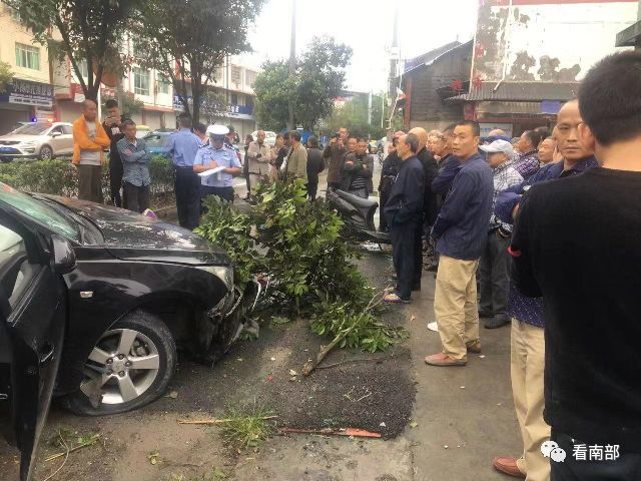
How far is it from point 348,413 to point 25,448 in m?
1.82

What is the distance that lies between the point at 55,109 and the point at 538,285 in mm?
34857

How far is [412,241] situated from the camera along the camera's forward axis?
17.3 ft

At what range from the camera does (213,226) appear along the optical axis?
4.89m

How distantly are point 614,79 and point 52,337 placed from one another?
2.52 m

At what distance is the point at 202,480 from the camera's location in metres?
2.71

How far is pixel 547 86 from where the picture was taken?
16.3m

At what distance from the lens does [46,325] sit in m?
2.50

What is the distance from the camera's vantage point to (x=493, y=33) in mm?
16516

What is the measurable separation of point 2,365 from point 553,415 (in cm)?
213

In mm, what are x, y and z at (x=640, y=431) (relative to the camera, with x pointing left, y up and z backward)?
(-785, -468, -1310)

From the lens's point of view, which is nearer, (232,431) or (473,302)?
(232,431)

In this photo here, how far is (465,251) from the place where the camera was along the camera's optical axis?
3803 millimetres

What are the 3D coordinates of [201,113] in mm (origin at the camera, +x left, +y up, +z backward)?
(7111, 7591, -32000)

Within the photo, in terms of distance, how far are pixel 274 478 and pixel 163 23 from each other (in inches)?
388

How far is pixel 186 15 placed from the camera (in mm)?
10180

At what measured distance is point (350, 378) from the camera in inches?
150

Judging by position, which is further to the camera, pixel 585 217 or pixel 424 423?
pixel 424 423

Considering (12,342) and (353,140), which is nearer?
(12,342)

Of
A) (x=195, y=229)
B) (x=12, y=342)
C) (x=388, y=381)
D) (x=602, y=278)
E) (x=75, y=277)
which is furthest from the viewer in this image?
(x=195, y=229)

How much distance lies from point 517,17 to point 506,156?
13.7 metres

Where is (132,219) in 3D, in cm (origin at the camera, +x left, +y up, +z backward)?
(141, 15, -400)

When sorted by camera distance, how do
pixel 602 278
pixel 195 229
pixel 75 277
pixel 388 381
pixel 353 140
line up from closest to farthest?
pixel 602 278 → pixel 75 277 → pixel 388 381 → pixel 195 229 → pixel 353 140
